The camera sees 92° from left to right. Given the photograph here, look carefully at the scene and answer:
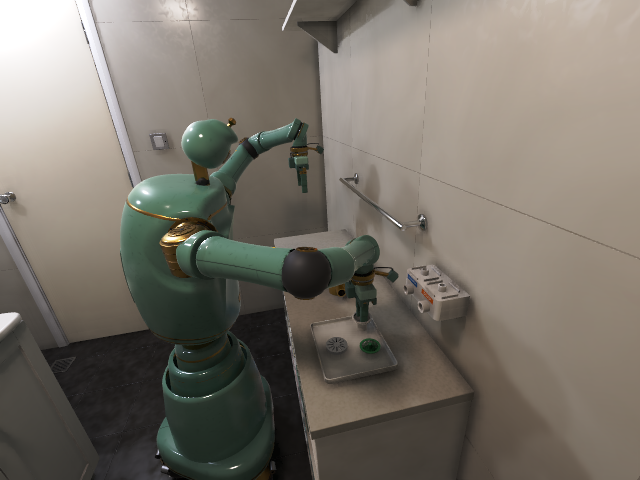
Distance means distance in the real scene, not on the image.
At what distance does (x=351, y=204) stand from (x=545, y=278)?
41.54 inches

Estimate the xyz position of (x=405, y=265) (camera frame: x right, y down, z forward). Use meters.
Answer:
(0.273, 0.082, 0.993)

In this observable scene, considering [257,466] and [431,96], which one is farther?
[257,466]

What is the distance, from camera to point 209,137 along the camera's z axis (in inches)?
30.84

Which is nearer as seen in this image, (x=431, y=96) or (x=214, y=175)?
(x=431, y=96)

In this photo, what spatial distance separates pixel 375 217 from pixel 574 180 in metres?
0.788

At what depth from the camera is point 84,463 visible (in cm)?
119.8

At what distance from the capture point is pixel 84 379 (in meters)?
1.807

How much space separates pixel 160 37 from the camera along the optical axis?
1.555 metres

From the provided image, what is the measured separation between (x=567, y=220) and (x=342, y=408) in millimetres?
565

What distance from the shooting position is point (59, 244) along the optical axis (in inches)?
72.51

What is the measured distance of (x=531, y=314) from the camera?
1.728 ft

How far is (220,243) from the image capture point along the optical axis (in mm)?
624

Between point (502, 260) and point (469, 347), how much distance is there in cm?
25.2

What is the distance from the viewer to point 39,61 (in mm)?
1503

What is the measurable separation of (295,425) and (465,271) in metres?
1.206

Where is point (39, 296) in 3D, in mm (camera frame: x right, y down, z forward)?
(-1734, 349, 1920)

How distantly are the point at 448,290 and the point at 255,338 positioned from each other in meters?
1.602

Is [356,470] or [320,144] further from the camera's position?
[320,144]

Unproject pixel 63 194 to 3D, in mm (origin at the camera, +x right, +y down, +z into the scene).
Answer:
(-1441, -256, 1745)

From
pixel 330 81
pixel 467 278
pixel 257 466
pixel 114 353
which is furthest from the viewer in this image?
pixel 114 353

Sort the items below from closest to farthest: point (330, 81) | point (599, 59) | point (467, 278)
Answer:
point (599, 59) < point (467, 278) < point (330, 81)

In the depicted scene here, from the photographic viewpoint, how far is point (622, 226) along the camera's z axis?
0.374 meters
